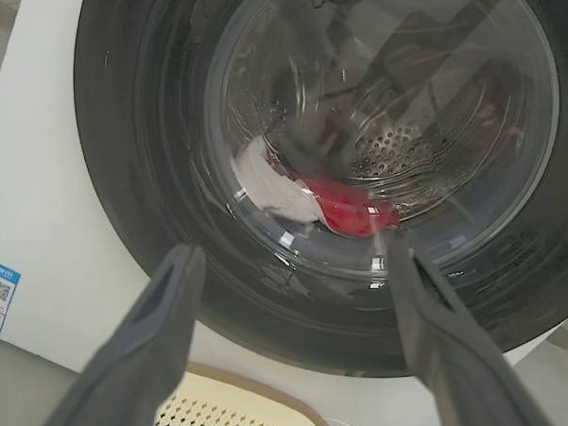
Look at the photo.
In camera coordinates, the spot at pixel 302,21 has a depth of 36.1 cm.
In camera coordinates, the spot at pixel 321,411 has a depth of 55.9 cm.
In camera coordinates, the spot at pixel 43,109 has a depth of 38.6 cm.
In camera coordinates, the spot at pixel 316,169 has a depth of 46.1 cm.
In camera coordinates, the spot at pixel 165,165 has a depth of 37.5 cm.
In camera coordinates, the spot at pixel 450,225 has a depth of 44.6 cm.
